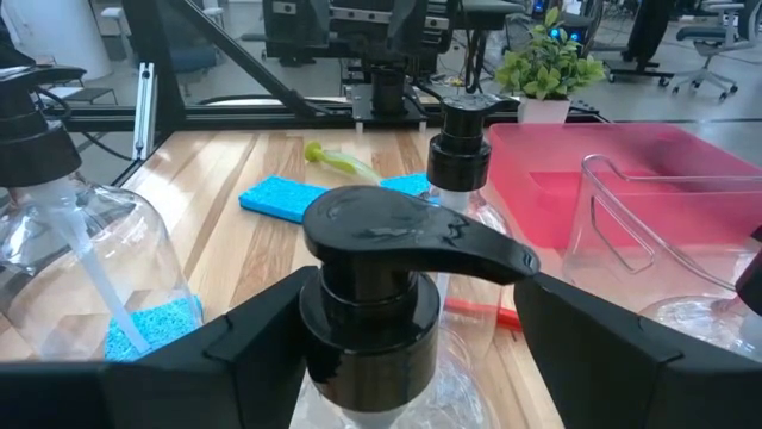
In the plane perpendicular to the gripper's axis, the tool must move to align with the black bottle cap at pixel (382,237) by 10 millimeters left and 27 millimeters up.
